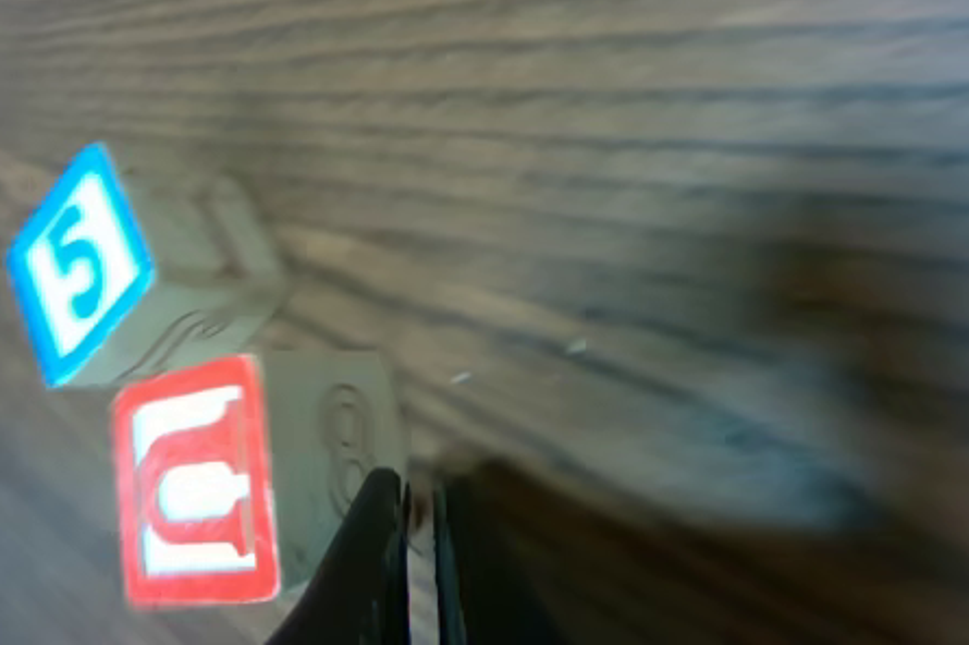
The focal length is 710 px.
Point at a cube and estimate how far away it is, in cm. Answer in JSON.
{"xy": [149, 277], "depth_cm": 10.4}
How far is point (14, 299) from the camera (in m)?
0.177
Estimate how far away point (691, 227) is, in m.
0.093
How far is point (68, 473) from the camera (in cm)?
15.8
